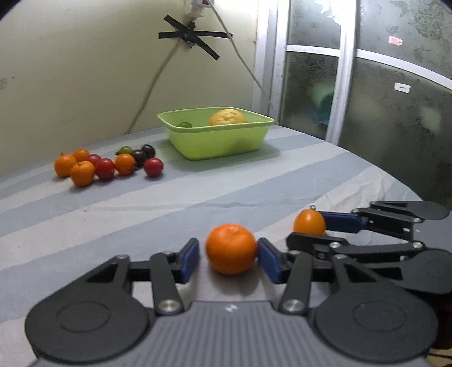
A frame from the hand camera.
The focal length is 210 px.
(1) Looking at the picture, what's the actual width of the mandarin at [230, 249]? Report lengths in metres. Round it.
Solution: 0.03 m
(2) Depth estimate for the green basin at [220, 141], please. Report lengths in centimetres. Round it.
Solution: 29 cm
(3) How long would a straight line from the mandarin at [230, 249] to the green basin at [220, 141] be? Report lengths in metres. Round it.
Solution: 0.19 m
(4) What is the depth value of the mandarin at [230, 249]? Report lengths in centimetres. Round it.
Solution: 13 cm
